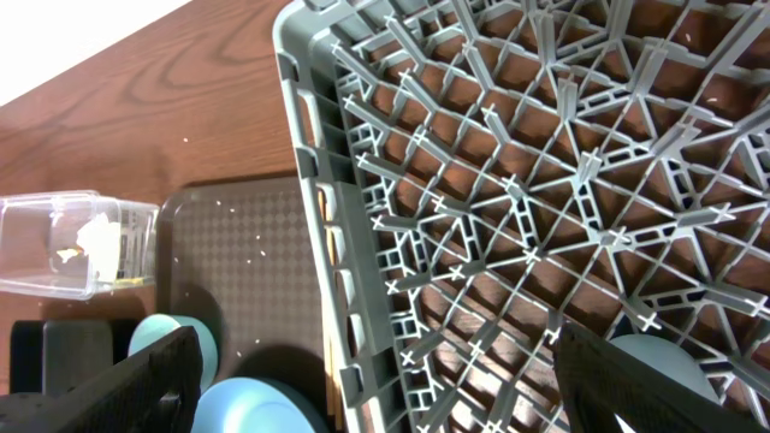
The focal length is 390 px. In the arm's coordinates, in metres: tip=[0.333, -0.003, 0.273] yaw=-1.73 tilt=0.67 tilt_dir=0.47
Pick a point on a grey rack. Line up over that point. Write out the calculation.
Grey rack: at (380, 58)
Going straight down, the gripper lands at: (513, 282)
Error right in the picture ≈ -0.127 m
Error up in the picture ≈ 0.231 m
Picture right, in the arm's axes = (cos(yaw), sin(yaw)) = (cos(-1.73), sin(-1.73)) = (-0.159, -0.987)
Picture up, in the arm's axes = (-sin(yaw), cos(yaw)) = (0.987, -0.159)
Move = error right × picture right + error up × picture up = -0.127 × (-0.159, -0.987) + 0.231 × (0.987, -0.159) = (0.248, 0.089) m
Target = tip + move = (0.333, -0.003) + (0.248, 0.089) = (0.581, 0.086) m
Length of the move = √(0.248² + 0.089²) = 0.263 m
Lined up before moving (within 0.02 m)? 0.263 ≥ 0.02, so no
